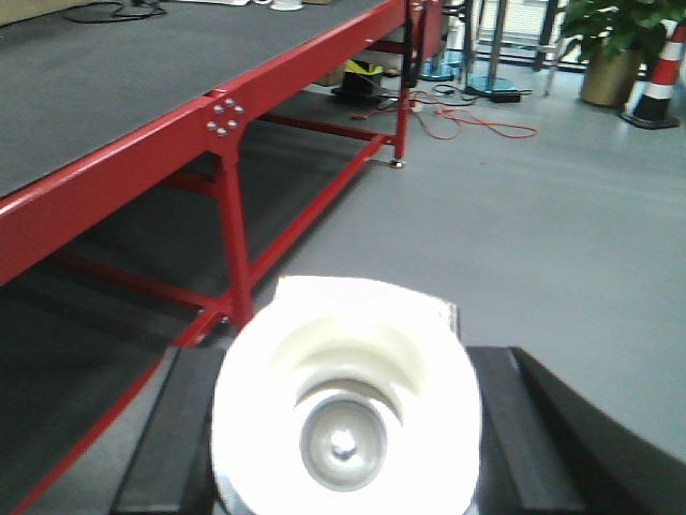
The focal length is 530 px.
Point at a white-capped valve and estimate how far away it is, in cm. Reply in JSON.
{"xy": [345, 408], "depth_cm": 11.5}
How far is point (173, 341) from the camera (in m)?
1.560
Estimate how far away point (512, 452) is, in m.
0.111
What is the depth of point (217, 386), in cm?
10.5
